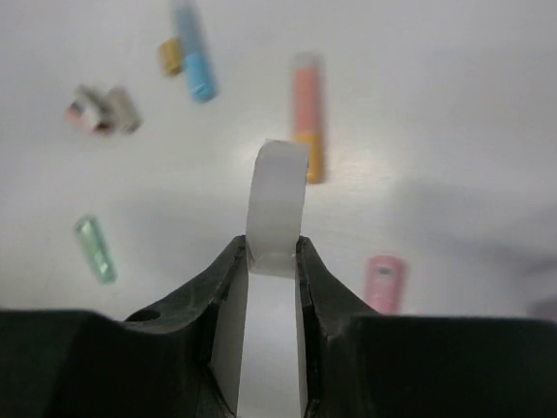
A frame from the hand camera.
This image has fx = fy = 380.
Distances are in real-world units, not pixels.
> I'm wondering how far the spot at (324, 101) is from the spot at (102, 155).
~283 mm
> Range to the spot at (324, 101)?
~339 mm
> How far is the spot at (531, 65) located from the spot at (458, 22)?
~63 mm
